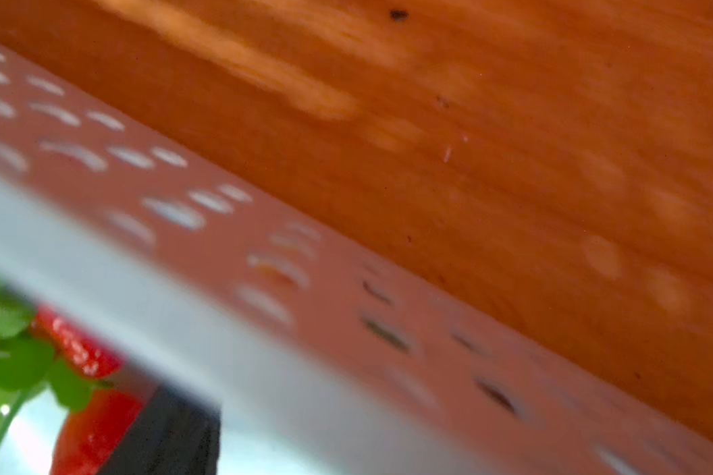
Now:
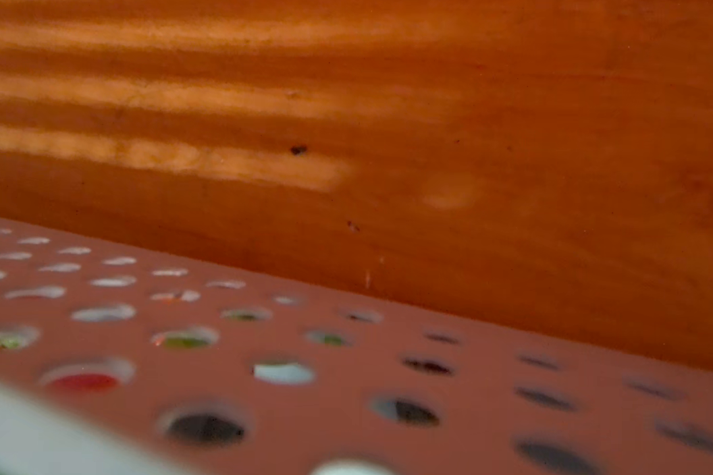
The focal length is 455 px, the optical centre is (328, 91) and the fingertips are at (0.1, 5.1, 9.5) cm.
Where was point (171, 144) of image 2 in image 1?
out of view
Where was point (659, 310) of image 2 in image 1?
[694, 221]
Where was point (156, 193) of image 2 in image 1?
[212, 17]
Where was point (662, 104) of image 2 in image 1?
out of view
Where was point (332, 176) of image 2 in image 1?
[430, 49]
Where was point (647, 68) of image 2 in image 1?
out of view
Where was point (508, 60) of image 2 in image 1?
out of view
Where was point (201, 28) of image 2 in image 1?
out of view
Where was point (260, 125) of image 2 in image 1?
out of view
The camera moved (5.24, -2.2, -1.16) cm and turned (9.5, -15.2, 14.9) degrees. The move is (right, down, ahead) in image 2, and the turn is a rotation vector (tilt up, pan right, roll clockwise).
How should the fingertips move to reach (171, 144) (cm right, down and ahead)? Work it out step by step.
In image 1: out of view, so can't triangulate
Depth ≈ 13.6 cm
Right of the camera = (x - centre x) * depth / focal length = (171 - 328) * 13.6 / 455 = -4.7 cm
Down from the camera = (y - centre y) * depth / focal length = (144 - 91) * 13.6 / 455 = 1.6 cm
Offset = (right, down, depth) - fingertips = (-4.7, 1.6, 13.6) - (0.1, 5.1, 9.5) = (-4.8, -3.5, 4.1) cm
Is that point where the fingertips would close? no
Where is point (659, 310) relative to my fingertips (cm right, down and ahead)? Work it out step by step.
In image 1: (694, 221)
Lens distortion: small
Corrected for the turn = (694, 221) rotated by (-9.5, 15.2, -14.9) degrees = (1034, 206)
Shift in x = 1034 - 659 = 375 px
Pixels from centre = 1034 - 328 = 706 px
Depth = (focal length * move right - pixels from centre * move ahead) / shift = (455 * 5.24 - 706 * (-1.16)) / 375 = (2384.2 - (-818.96)) / 375 = 3203.16 / 375 = 8.5 cm
Right of the camera ≈ 6.2 cm
Down from the camera ≈ 3.8 cm
Offset = (right, down, depth) - fingertips = (6.2, 3.8, 8.5) - (0.1, 5.1, 9.5) = (6.1, -1.3, -1.0) cm
Is that point where the fingertips would close? no
